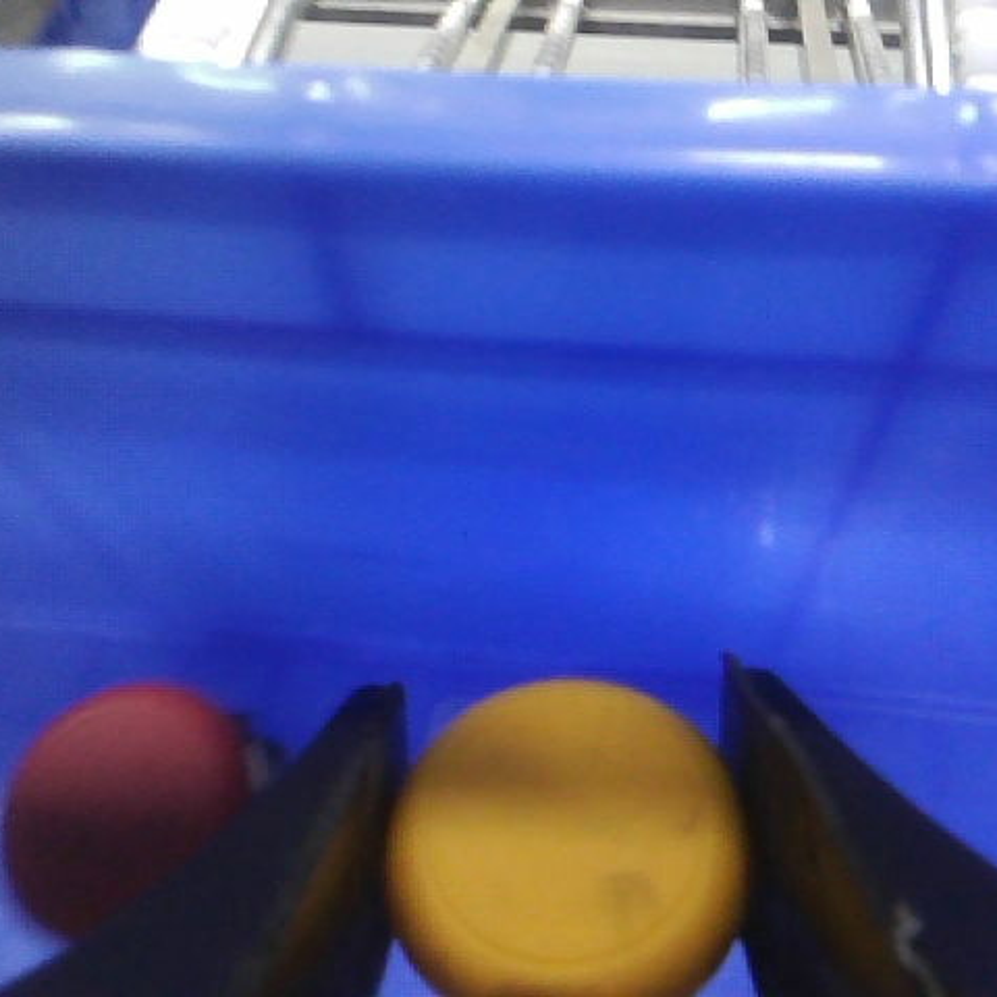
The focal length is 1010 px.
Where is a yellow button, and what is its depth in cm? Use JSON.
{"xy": [570, 838], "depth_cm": 9.1}
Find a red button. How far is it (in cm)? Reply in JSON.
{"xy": [121, 802], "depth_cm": 15.3}
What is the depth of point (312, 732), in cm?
22.8
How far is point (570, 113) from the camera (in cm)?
11.6
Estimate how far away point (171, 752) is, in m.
0.16
